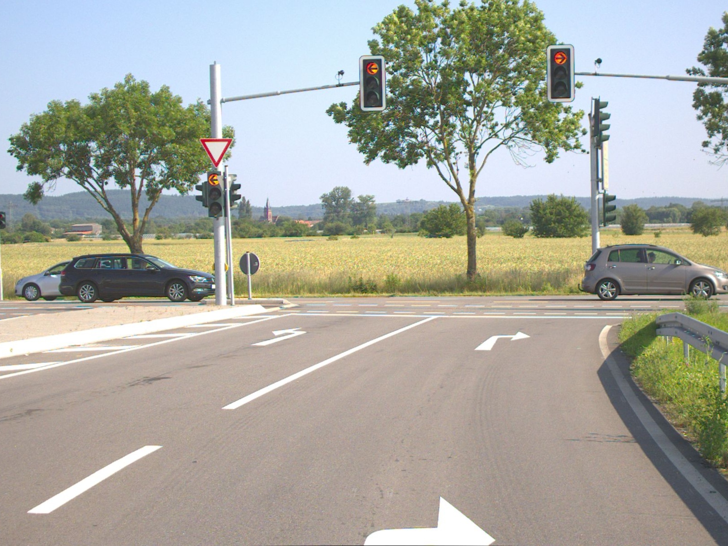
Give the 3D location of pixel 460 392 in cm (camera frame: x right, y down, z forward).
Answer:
(104, 129, 1686)

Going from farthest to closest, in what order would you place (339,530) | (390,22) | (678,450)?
(390,22)
(678,450)
(339,530)

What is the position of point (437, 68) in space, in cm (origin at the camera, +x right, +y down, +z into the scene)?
(288, -799, 6122)

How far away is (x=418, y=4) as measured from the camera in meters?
63.5

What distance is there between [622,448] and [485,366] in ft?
27.6

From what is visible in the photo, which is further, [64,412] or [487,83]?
[487,83]

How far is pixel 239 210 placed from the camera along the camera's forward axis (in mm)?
36259

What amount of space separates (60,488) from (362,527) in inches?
88.8

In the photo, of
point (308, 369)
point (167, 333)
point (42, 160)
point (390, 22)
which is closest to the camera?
point (308, 369)

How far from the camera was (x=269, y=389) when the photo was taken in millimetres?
17147

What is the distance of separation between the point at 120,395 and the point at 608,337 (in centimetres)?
1313

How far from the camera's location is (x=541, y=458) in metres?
11.6

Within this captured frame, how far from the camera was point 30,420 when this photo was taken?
13679mm

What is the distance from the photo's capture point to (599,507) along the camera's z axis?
30.5 feet

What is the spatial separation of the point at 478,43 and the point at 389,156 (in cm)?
777

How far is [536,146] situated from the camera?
62.6 metres

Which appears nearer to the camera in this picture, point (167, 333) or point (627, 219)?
point (167, 333)

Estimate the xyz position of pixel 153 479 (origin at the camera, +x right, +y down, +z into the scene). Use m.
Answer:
(-1.38, 1.34, 10.20)

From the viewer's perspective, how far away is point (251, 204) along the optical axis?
39806 millimetres

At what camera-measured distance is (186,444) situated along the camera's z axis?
12032 millimetres

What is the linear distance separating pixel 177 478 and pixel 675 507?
325cm

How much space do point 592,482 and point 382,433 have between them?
2993mm

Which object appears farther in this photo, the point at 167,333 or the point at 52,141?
the point at 52,141
